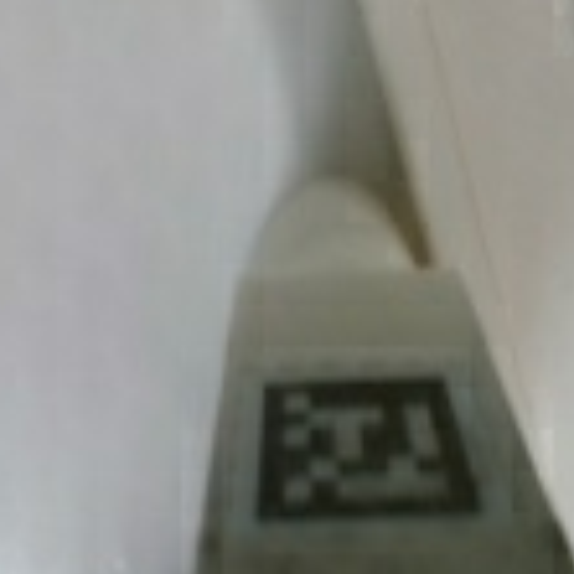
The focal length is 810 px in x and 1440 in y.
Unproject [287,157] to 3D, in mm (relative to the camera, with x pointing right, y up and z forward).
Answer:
(0, 13, 141)

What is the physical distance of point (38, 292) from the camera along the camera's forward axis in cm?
14.3

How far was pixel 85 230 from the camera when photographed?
142 millimetres

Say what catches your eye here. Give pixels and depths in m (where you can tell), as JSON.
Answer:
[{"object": "leg", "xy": [374, 452]}, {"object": "panel", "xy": [509, 90], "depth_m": 0.115}]

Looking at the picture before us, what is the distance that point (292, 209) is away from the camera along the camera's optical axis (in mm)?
138

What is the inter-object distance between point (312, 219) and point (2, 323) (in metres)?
0.056

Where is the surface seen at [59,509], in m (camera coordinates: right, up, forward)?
(-0.041, -0.022, 0.148)

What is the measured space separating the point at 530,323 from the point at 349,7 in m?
0.043

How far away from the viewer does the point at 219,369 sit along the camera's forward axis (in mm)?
145

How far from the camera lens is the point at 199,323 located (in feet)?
0.473

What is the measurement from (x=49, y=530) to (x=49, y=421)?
12mm

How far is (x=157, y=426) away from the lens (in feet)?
0.481

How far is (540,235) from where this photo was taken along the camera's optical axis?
0.119 metres

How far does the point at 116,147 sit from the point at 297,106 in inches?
1.22

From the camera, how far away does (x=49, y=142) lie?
0.457 feet
